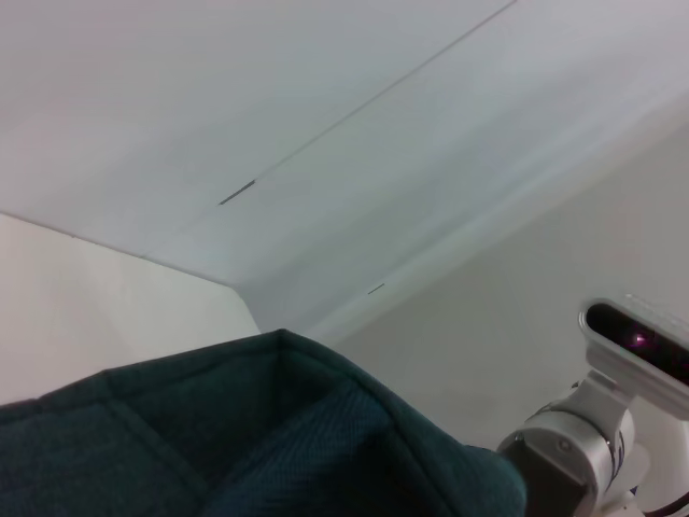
Pixel x=424, y=319 sits 153cm from the camera.
Pixel x=663, y=162 sits 144cm from the camera.
Pixel x=224, y=210 sits 69cm from the camera.
Pixel x=570, y=65 sits 80cm from the camera.
Pixel x=453, y=101 sits 73cm from the camera.
Pixel x=121, y=203 sits 58cm from the camera.
A string stretched from pixel x=121, y=203 to pixel x=153, y=141 would measure 8cm.
The range from the camera to pixel x=153, y=141 is 52cm.
